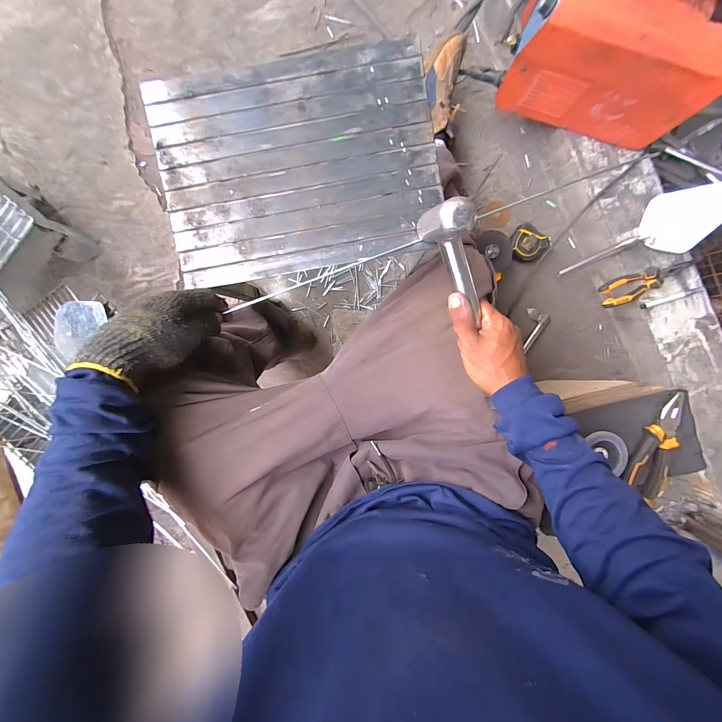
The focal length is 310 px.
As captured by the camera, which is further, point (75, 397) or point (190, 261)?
point (190, 261)

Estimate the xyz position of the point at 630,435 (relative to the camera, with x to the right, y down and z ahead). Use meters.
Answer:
(0.434, 0.120, 0.506)

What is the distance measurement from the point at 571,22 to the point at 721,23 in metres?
0.204

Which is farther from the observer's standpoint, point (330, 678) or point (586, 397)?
point (586, 397)

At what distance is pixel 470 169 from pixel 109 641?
0.982m

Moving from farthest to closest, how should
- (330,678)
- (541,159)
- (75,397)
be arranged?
(541,159) → (75,397) → (330,678)

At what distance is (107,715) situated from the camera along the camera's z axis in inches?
8.62

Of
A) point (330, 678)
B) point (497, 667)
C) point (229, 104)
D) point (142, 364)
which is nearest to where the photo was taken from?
point (497, 667)

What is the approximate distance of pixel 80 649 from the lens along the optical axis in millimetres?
232

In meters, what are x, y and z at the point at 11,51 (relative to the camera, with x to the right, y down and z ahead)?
(-0.843, -0.746, 0.757)

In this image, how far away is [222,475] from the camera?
35.1cm

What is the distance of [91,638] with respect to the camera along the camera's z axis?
0.787 feet

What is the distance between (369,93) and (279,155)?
0.133m

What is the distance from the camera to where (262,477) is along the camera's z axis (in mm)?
365

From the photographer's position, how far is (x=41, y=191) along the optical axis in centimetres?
78.4

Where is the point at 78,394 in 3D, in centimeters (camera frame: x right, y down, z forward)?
(-23.6, 2.8, 26.1)

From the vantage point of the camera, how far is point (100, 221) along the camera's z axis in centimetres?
79.5

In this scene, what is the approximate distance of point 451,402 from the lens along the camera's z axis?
1.354 ft

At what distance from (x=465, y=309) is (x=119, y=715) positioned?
17.51 inches

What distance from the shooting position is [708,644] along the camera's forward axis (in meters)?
0.209

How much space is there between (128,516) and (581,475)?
0.421 m

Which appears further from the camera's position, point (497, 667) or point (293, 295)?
point (293, 295)

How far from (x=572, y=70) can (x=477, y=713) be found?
0.826m
